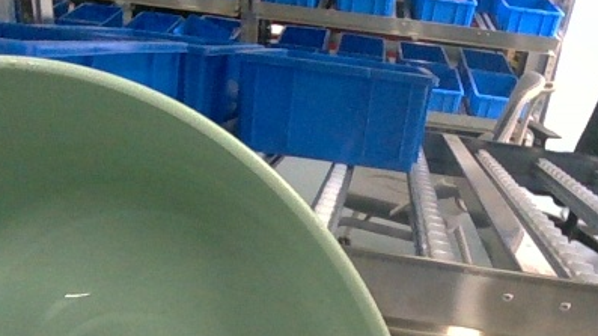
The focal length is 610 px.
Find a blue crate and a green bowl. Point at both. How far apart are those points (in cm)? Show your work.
Blue crate: at (341, 109), depth ≈ 103.1 cm
Green bowl: at (94, 311), depth ≈ 12.0 cm
Gap in the image plane ≈ 25.3 cm
Depth gap = 103.1 - 12.0 = 91.1 cm
Straight-line distance = sqrt(gap in the image plane^2 + depth gap^2) = sqrt(25.3^2 + 91.1^2) = 94.5 cm
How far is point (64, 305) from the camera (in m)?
0.12
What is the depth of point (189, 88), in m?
1.02
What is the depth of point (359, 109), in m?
1.03
